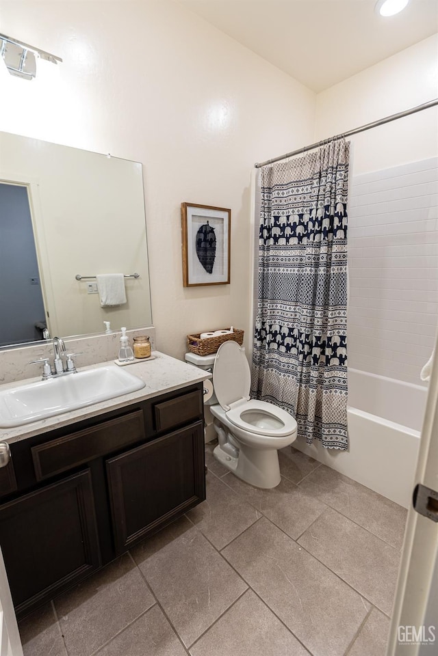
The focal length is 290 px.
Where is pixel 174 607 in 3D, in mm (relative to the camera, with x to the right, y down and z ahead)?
(-188, 1175, 1206)

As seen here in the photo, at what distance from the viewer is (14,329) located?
1372 millimetres

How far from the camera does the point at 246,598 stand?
1235 millimetres

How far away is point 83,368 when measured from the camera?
61.2 inches

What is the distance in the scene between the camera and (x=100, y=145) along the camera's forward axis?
1.52 metres

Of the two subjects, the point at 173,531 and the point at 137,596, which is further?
the point at 173,531

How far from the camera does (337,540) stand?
150 cm

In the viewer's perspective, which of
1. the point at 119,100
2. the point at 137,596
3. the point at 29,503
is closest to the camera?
the point at 29,503

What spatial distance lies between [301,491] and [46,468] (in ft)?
4.90

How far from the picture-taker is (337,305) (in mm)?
1817

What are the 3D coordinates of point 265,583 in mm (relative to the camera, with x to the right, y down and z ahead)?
(211, 1152, 1296)

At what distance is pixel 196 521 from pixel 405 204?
2.53 metres

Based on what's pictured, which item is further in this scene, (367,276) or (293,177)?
(367,276)

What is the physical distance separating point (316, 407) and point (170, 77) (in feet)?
7.44

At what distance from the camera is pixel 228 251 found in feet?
7.03

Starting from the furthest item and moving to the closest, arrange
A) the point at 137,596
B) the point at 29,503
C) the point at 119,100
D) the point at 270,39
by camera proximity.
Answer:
the point at 270,39 → the point at 119,100 → the point at 137,596 → the point at 29,503

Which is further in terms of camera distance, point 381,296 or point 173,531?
point 381,296

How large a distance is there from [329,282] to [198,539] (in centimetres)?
166

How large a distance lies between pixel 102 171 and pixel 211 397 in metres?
1.54

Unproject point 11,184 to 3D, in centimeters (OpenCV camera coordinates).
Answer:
(-94, -65, 131)

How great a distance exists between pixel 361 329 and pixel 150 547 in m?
2.13

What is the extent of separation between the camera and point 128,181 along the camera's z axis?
163cm

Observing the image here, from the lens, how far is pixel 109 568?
53.8 inches
